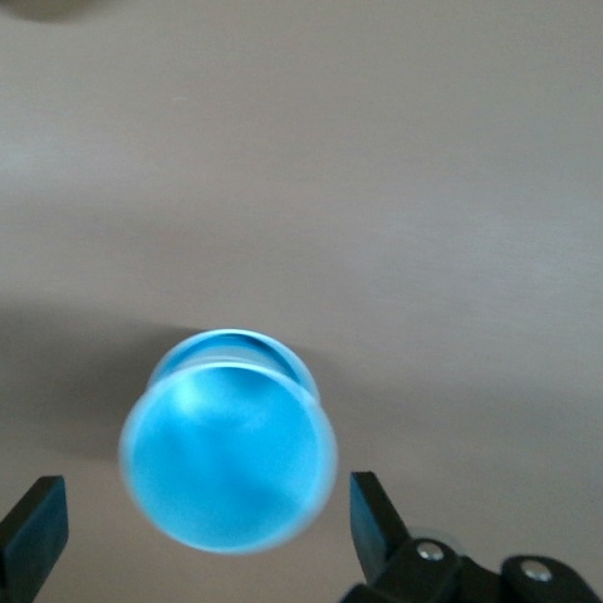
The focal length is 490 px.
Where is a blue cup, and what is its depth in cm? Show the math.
Position in the image: (230, 452)
Opposite edges: (181, 541), (288, 349)
Apparent size = sqrt((288 - 181)^2 + (541 - 349)^2) = 220 px
True size ≈ 12.5 cm
Depth = focal length * true size / apparent size = 490 * 12.5 / 220 = 27.8 cm
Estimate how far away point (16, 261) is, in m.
0.310
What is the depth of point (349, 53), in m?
0.300
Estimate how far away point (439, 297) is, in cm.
30.2
